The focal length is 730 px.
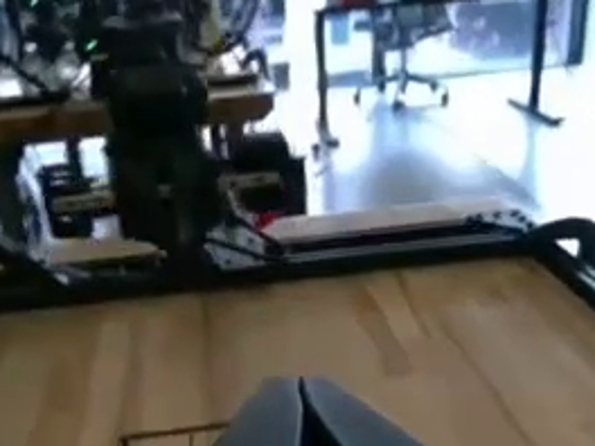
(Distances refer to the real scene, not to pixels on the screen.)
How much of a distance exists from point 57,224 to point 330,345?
0.251 metres

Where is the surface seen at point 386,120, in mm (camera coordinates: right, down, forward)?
(516, -600, 4491)

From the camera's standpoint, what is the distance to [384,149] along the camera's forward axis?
12.976ft

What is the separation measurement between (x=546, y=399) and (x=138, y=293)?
40.4cm

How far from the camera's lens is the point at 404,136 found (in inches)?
164.25

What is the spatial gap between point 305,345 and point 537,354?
0.627ft

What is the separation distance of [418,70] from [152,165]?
4047 mm

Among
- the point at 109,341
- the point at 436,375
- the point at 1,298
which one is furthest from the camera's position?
the point at 1,298

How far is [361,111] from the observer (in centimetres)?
472.9

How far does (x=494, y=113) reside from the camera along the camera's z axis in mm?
4534

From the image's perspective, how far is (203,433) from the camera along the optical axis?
528 millimetres

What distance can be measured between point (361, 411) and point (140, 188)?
438 millimetres

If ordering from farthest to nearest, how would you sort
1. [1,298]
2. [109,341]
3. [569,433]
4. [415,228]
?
[415,228] > [1,298] > [109,341] > [569,433]

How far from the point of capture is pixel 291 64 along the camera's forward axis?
4152 mm

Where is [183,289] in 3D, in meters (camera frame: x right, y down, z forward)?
(-0.119, 0.069, 0.753)

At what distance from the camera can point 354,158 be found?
384.4 centimetres

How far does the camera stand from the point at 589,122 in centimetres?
421.3

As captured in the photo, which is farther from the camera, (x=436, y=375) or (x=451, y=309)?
(x=451, y=309)

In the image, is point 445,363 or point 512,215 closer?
point 445,363

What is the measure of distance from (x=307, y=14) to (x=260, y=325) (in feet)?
11.831

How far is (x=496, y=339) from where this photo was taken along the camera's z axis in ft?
2.089

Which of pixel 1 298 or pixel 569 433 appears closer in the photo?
pixel 569 433

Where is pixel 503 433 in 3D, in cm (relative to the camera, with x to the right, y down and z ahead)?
(14.4, 14.8, 51.7)
